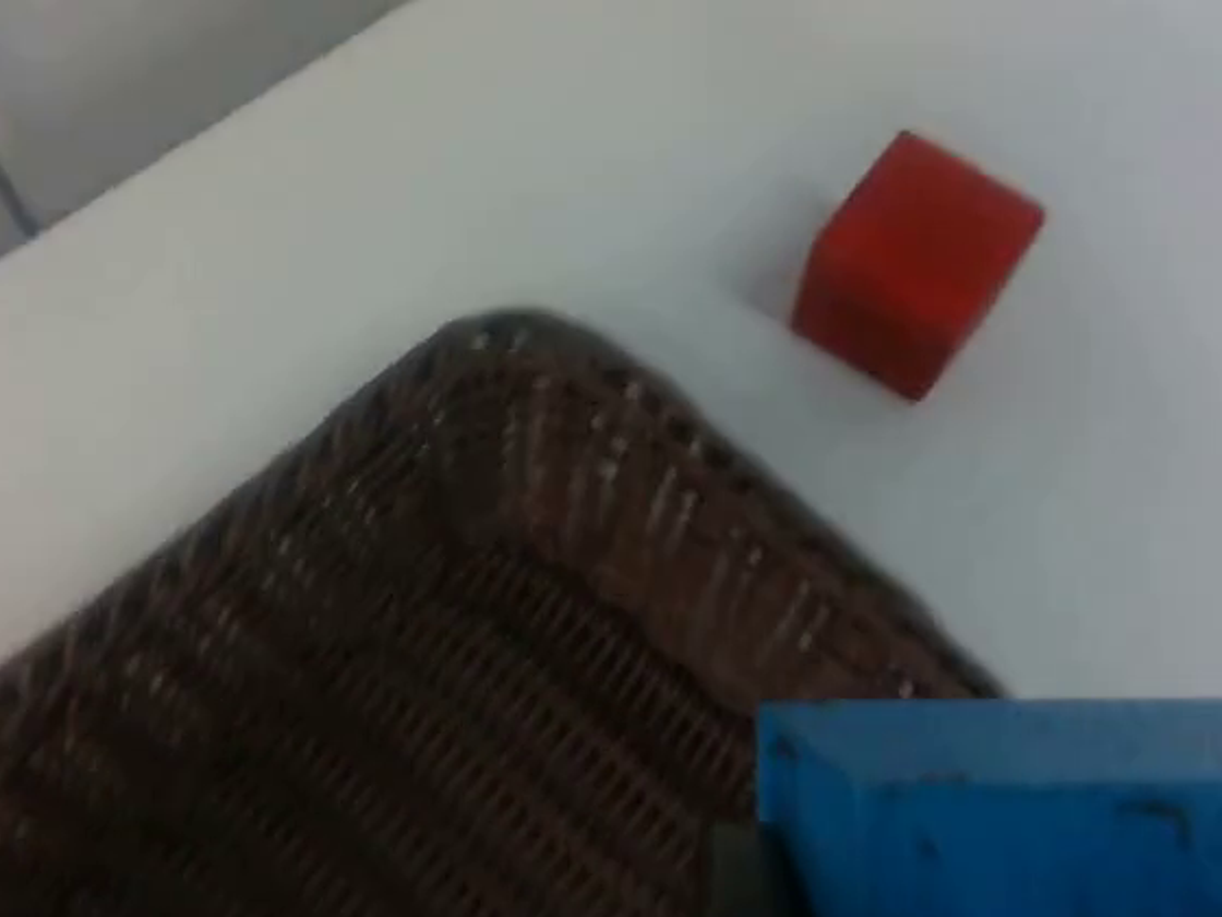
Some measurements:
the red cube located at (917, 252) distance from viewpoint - 15in
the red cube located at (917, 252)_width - 2in
